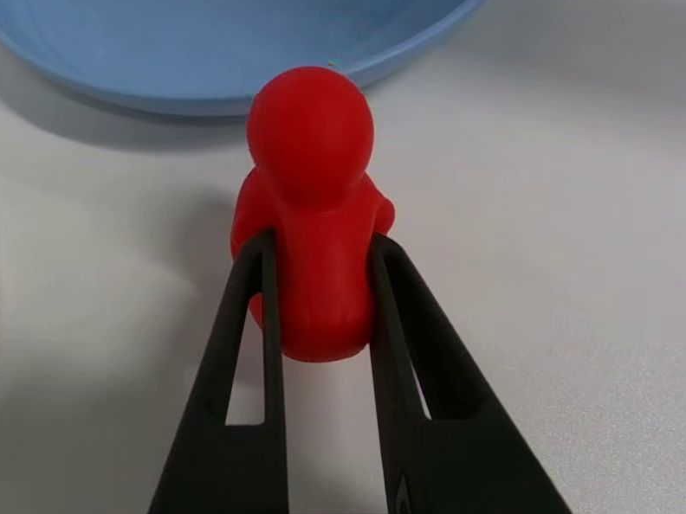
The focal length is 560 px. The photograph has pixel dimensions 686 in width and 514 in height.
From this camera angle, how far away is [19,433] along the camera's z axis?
0.135 m

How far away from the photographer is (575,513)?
0.130m

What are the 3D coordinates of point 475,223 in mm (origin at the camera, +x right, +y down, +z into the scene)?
(37, -9, 164)

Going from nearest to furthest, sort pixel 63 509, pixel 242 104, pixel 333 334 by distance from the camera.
pixel 333 334
pixel 63 509
pixel 242 104

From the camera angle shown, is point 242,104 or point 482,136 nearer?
point 242,104

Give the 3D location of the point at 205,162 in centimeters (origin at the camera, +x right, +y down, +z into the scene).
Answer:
(-4.4, -3.0, 17.4)

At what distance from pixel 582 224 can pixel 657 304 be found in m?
0.028

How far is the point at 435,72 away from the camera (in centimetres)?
18.9

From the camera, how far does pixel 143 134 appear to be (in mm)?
179

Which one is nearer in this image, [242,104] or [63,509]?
[63,509]

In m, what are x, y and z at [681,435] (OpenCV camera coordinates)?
(0.078, 0.042, 0.138)

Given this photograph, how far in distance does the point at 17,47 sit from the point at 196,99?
62 mm

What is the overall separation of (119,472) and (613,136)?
169 millimetres

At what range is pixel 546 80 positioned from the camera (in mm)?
187

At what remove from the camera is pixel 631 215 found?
16.5cm

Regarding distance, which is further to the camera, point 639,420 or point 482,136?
point 482,136

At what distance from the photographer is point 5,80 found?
7.52 inches

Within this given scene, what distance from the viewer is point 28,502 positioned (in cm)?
12.8

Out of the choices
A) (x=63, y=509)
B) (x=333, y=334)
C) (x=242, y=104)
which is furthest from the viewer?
(x=242, y=104)

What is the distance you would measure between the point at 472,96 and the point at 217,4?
98 millimetres

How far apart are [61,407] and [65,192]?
69 mm

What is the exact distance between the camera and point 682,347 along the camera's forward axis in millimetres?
148

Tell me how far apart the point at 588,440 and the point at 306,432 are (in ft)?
0.219
